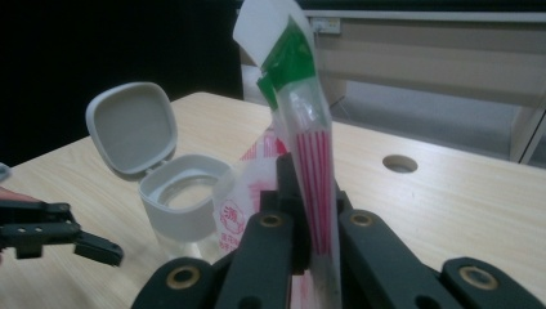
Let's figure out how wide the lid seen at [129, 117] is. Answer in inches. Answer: approximately 2.9 inches
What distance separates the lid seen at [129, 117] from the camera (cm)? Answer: approximately 24.3 centimeters
